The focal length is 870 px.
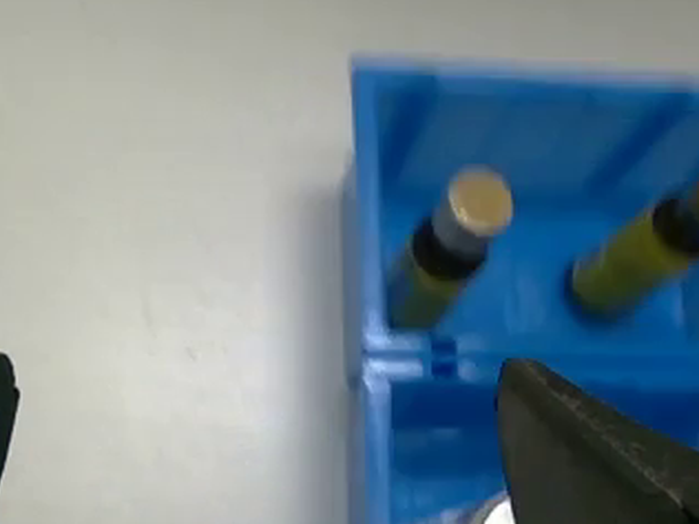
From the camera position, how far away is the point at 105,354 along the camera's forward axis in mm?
468

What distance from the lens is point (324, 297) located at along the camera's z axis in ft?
1.651

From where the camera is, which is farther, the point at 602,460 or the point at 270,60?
the point at 270,60

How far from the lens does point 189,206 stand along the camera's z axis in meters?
0.508

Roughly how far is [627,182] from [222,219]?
24.9cm

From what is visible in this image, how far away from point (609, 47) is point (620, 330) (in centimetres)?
20.1

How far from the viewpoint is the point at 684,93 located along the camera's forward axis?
0.457m

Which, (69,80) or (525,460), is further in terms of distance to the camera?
(69,80)

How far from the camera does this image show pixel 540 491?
4.92 inches

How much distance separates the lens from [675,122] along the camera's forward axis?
0.482 m

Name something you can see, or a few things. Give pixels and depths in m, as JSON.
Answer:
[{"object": "amber bottles", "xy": [450, 244], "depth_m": 0.382}]

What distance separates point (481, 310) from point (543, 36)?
204 mm

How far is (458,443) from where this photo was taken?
1.589 ft

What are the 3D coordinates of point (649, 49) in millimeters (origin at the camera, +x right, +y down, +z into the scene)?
(202, -144, 607)

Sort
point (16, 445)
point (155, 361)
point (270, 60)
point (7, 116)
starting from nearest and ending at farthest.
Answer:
point (16, 445) → point (155, 361) → point (7, 116) → point (270, 60)

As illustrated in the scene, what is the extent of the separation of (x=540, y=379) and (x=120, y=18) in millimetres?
480

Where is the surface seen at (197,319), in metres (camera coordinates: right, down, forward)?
(-0.086, 0.033, 0.485)

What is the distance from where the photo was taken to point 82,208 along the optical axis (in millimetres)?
496
